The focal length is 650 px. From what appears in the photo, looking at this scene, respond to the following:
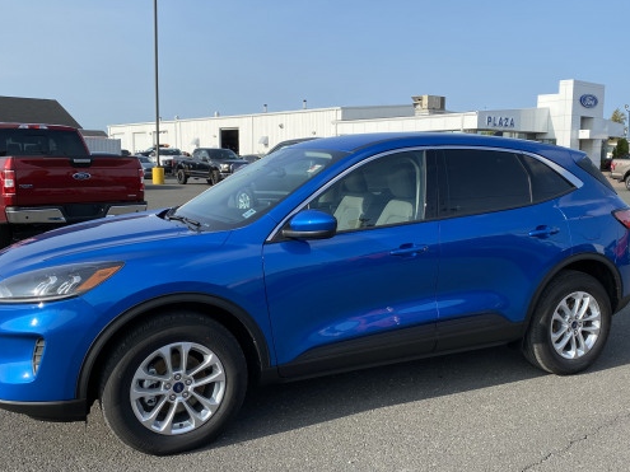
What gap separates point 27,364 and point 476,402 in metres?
2.62

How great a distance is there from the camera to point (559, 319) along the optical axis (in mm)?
4482

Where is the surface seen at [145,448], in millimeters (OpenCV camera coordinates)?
(-868, 1091, 3338)

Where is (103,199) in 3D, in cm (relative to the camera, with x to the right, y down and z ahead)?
(-294, -51, 908)

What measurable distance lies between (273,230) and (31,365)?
1.39 meters

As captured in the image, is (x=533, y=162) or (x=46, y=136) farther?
(x=46, y=136)

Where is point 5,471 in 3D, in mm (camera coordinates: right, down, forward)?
(-1525, 1162, 3225)

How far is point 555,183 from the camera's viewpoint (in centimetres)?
459

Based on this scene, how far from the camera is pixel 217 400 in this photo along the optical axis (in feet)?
11.4

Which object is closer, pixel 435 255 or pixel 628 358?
pixel 435 255

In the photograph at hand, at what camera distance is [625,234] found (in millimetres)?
4750

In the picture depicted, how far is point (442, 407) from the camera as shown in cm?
400

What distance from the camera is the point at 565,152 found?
15.8ft

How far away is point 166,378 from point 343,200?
1.42 m

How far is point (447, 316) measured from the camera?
401cm

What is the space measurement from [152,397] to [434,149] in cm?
231

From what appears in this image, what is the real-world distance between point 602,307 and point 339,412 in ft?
6.94

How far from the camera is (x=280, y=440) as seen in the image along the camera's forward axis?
11.7 ft

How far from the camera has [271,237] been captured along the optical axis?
11.7 ft

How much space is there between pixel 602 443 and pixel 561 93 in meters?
46.2

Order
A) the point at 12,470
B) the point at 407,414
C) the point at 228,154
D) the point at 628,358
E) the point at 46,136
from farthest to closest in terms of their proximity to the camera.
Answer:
the point at 228,154
the point at 46,136
the point at 628,358
the point at 407,414
the point at 12,470

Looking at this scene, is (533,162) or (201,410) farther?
(533,162)

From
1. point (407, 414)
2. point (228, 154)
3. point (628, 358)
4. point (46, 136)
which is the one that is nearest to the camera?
point (407, 414)
